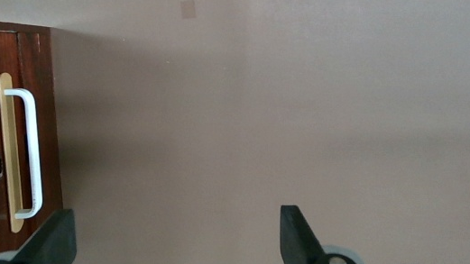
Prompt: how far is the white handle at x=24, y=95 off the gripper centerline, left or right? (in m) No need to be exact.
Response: Left by 0.21 m

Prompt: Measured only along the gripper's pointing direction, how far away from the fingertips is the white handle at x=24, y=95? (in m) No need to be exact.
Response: Approximately 0.28 m

